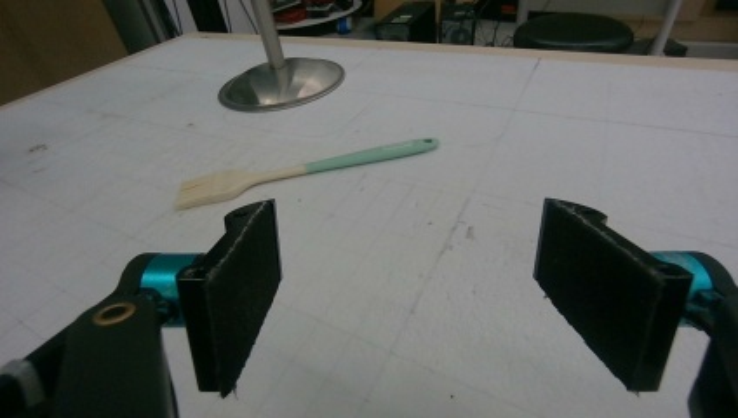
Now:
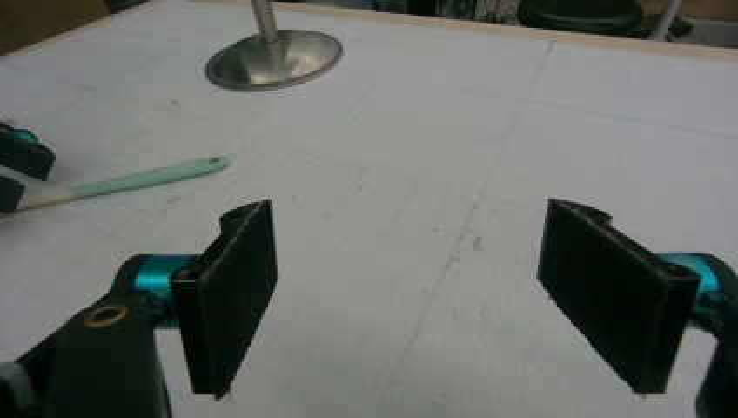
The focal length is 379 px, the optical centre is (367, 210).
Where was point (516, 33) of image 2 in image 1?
[506, 54]
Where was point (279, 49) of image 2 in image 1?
[286, 74]
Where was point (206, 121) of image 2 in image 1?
[219, 138]
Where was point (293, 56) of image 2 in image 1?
[298, 80]
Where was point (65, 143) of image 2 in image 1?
[91, 163]
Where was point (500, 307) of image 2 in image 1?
[490, 286]
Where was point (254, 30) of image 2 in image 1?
[263, 59]
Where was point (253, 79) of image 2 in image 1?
[262, 101]
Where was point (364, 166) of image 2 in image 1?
[364, 171]
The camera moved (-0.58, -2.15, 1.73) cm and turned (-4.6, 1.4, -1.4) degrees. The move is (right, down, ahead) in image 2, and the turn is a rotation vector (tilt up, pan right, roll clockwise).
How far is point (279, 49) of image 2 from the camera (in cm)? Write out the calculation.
In image 1: (286, 74)
Lens distortion: small
Without the rotation = (286, 74) rotated by (4.6, -1.4, 1.4) degrees = (277, 36)
Parallax in y = 36 − 49 = -13 px
Pixels from centre = 36 − 210 = -174 px
Depth = (focal length × move down − pixels from centre × move ahead) ÷ parallax = (379 × (-2.15) − (-174) × 1.73) ÷ (-13) = (-814.85 − (-301.02)) ÷ (-13) = -513.83 ÷ (-13) = 39.5 cm
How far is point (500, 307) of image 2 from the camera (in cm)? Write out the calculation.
In image 1: (490, 286)
Lens distortion: small
Without the rotation = (490, 286) rotated by (4.6, -1.4, 1.4) degrees = (477, 257)
Parallax in y = 257 − 307 = -50 px
Pixels from centre = 257 − 210 = 47 px
Depth = (focal length × move down − pixels from centre × move ahead) ÷ parallax = (379 × (-2.15) − 47 × 1.73) ÷ (-50) = (-814.85 − 81.31) ÷ (-50) = -896.16 ÷ (-50) = 17.9 cm
